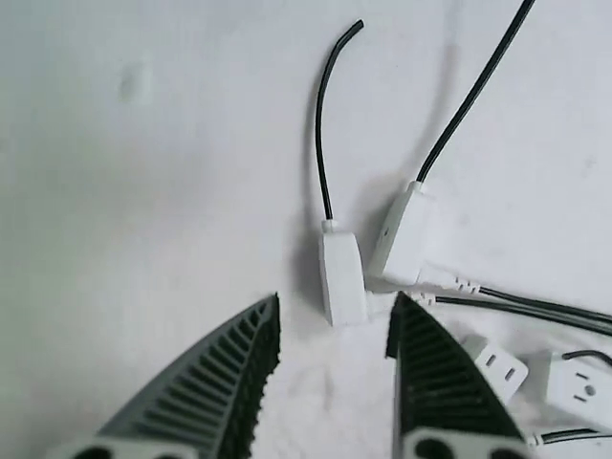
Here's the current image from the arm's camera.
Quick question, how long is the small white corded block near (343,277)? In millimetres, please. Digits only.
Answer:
49
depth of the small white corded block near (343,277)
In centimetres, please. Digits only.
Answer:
21.9
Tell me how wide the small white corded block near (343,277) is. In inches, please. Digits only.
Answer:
0.8
